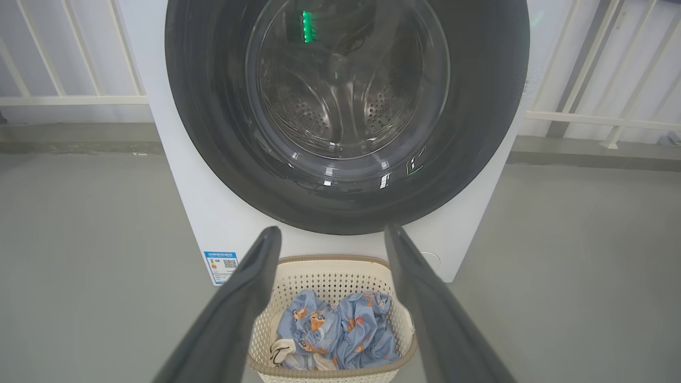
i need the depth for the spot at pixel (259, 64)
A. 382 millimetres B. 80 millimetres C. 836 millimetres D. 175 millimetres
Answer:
A.
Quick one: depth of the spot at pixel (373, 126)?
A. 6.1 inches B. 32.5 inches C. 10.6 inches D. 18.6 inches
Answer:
D.
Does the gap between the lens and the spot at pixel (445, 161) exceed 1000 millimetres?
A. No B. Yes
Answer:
A.
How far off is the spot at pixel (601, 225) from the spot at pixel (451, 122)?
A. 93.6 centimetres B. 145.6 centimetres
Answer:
A.
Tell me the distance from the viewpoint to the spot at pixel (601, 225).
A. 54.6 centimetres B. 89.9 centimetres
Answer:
B.
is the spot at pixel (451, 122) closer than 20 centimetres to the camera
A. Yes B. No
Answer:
B.
